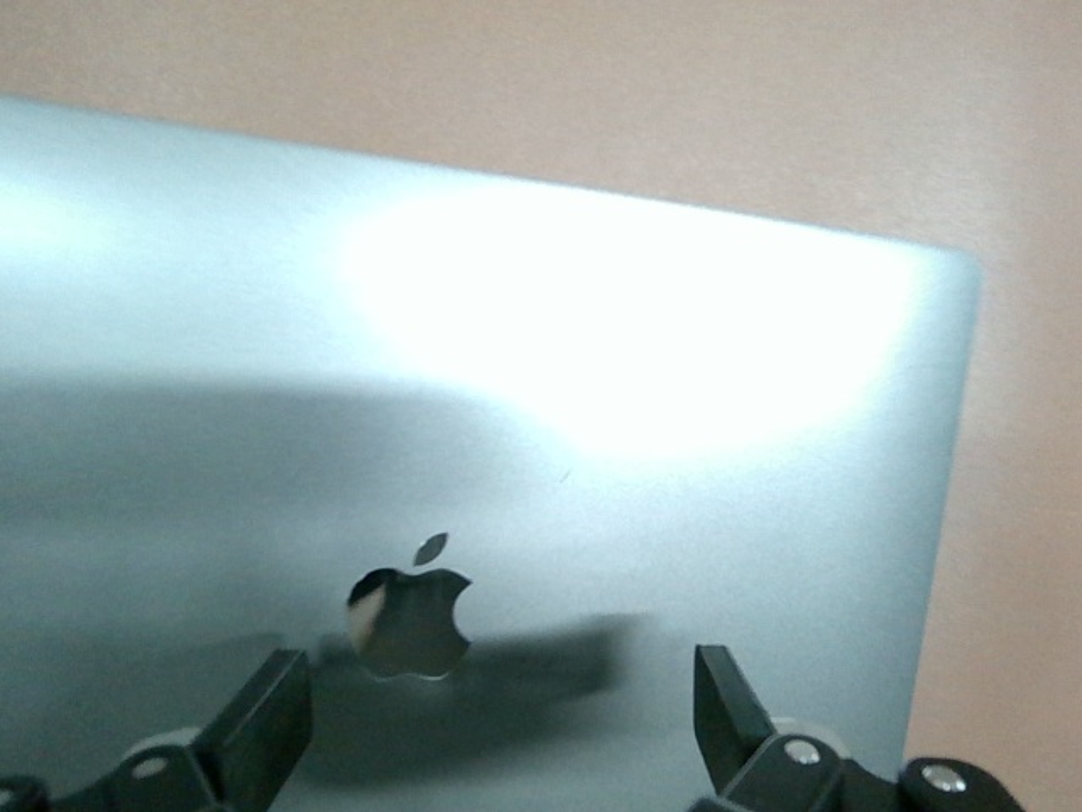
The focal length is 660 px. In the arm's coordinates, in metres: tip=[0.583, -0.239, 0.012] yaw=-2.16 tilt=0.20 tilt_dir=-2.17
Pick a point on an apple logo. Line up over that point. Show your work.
Apple logo: pixel (399, 616)
Where the gripper would land: (501, 647)
Gap right in the image ≈ -0.025 m
Gap up in the image ≈ 0.011 m
Image right, in the arm's axes = (cos(yaw), sin(yaw)) = (cos(-2.16), sin(-2.16)) = (-0.556, -0.831)
Image up, in the arm's axes = (-sin(yaw), cos(yaw)) = (0.831, -0.556)
Move = gap right · image right + gap up · image up = -0.025 · (-0.556, -0.831) + 0.011 · (0.831, -0.556) = (0.023, 0.015) m
Goal = tip + move = (0.583, -0.239) + (0.023, 0.015) = (0.606, -0.224) m
Distance to move = √(0.023² + 0.015²) = 0.027 m
Lined up to begin with (within 0.02 m)? 0.027 ≥ 0.02, so no
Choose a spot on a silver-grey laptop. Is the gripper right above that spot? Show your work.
Silver-grey laptop: pixel (291, 364)
Where the gripper would land: (501, 647)
Gap right in the image ≈ -0.048 m
Gap up in the image ≈ 0.076 m
Image right, in the arm's axes = (cos(yaw), sin(yaw)) = (cos(-2.16), sin(-2.16)) = (-0.556, -0.831)
Image up, in the arm's axes = (-sin(yaw), cos(yaw)) = (0.831, -0.556)
Move = gap right · image right + gap up · image up = -0.048 · (-0.556, -0.831) + 0.076 · (0.831, -0.556) = (0.090, -0.002) m
Goal = tip + move = (0.583, -0.239) + (0.090, -0.002) = (0.673, -0.241) m
Distance to move = √(0.090² + (-0.002)²) = 0.090 m
Lined up (within 0.02 m)? 0.090 ≥ 0.02, so no
